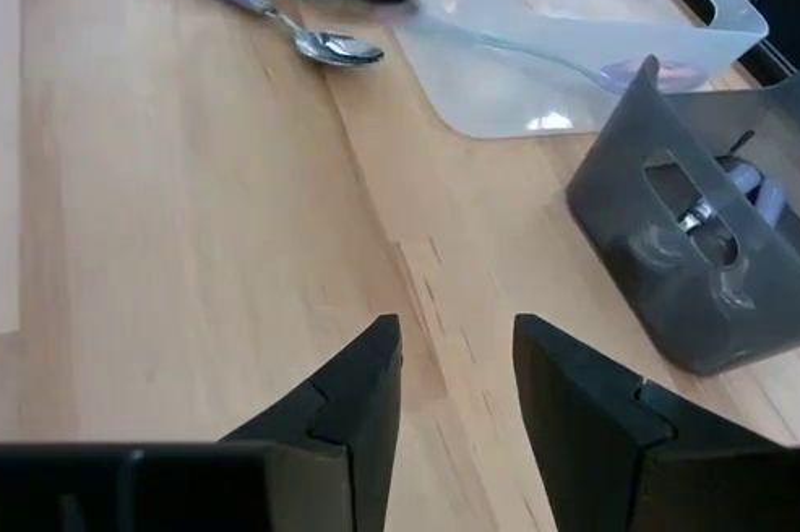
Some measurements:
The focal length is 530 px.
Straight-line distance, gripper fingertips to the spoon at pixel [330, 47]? 0.220 m
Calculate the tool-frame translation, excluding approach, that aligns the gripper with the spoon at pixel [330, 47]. left: 0.057 m and up: 0.054 m
